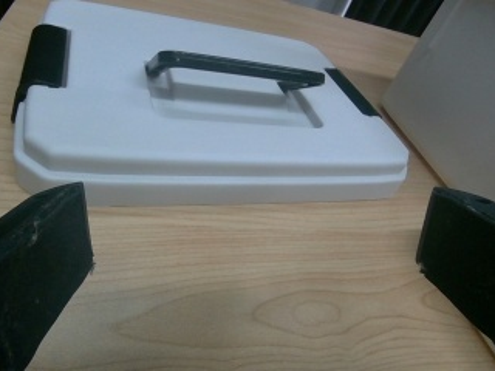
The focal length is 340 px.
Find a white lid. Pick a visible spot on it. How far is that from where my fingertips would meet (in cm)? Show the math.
Where the fingertips would meet: pixel (251, 208), depth ≈ 11.4 cm
White lid: pixel (204, 146), depth ≈ 17.2 cm
Forward = object depth - fingertip depth = 17.2 - 11.4 = 5.8 cm
Right of the fingertips ≈ -1.9 cm
Down from the fingertips ≈ -2.8 cm
Total distance = √(forward² + right² + down²) = √(5.8² + (-1.9)² + (-2.8)²) = 6.7 cm
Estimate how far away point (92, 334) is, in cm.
12.3
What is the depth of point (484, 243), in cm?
6.8
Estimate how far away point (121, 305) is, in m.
0.13
